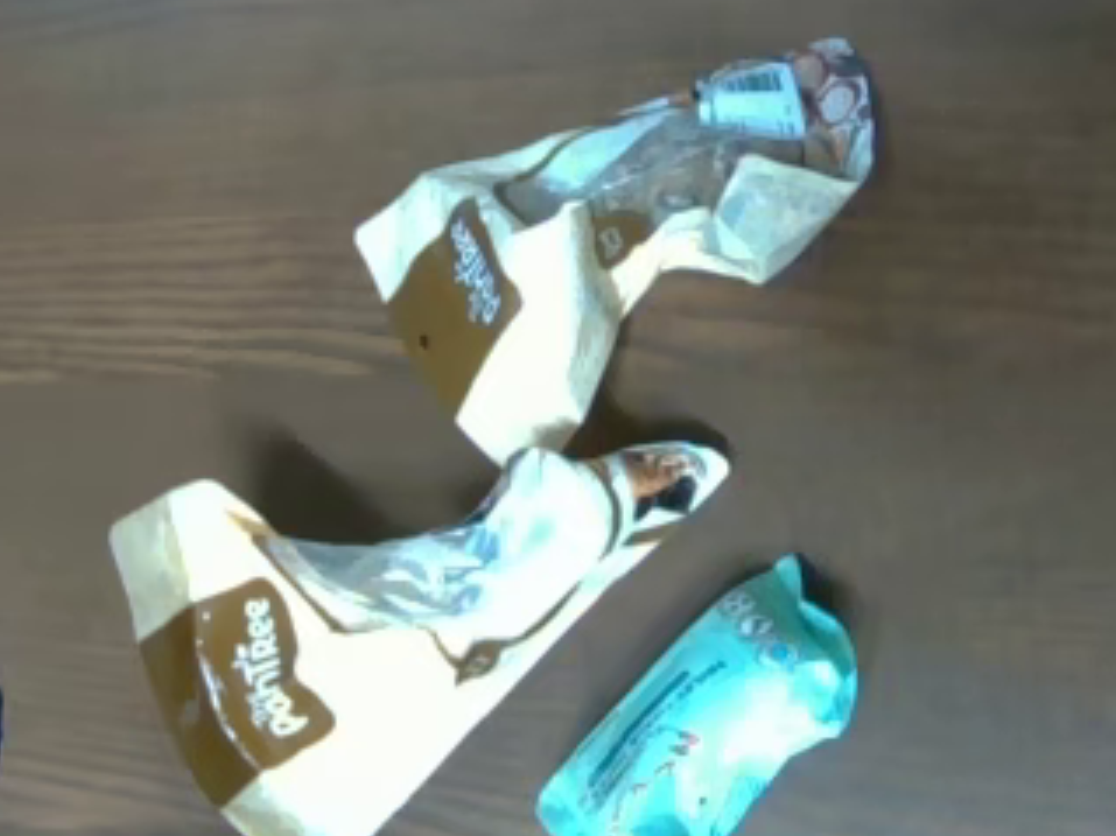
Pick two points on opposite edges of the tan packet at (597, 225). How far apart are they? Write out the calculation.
Physical span ≈ 21.8 cm
Endpoints: (419, 368), (828, 40)
Span in pixels = √((828 − 419)² + (368 − 40)²) = 524 px
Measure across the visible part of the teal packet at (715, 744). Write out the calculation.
Physical span ≈ 5.2 cm
Endpoints: (646, 678), (762, 789)
Span in pixels = √((762 − 646)² + (789 − 678)²) = 161 px
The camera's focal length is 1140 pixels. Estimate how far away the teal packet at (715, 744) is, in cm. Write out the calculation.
Distance from the camera = focal length × physical span ÷ span in pixels = 1140 × 5.2 ÷ 161 = 36.8 cm
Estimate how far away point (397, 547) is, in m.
0.399
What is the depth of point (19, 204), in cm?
57.8
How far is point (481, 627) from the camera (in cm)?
40.4
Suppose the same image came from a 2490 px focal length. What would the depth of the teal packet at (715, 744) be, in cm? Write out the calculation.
Distance from the camera = focal length × physical span ÷ span in pixels = 2490 × 5.2 ÷ 161 = 80.4 cm
